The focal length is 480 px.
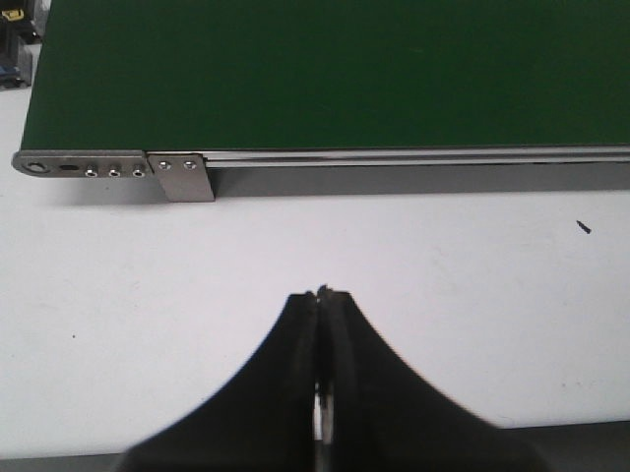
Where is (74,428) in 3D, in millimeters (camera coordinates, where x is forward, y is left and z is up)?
(298, 148, -131)

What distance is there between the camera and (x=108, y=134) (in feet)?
0.988

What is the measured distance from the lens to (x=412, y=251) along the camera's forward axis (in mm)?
355

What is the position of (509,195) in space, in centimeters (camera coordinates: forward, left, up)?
(37.8, -15.1, 1.5)

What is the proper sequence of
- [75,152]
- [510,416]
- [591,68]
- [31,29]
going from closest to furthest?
1. [75,152]
2. [510,416]
3. [591,68]
4. [31,29]

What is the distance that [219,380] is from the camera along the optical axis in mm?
313

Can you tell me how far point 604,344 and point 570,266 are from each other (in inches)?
2.24

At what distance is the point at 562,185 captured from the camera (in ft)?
1.260

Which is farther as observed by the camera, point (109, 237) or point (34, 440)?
point (109, 237)

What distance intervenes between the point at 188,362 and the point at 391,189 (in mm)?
192

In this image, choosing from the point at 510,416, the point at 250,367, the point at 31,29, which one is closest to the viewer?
the point at 250,367

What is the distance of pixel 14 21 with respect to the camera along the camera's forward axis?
1.222 feet

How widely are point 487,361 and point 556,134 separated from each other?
0.158m

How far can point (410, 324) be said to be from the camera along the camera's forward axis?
33.4 cm

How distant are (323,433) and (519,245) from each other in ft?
0.978

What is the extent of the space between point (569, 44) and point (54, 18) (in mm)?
362

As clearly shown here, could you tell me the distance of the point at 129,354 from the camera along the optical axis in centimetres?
31.6

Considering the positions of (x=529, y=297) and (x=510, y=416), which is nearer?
(x=510, y=416)

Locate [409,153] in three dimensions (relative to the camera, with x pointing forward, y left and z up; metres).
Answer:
(0.311, -0.061, 0.039)

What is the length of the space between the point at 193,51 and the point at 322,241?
160 millimetres

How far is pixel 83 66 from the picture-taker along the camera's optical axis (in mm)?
321

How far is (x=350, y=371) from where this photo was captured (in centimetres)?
8.0

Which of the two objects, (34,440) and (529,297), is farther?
(529,297)
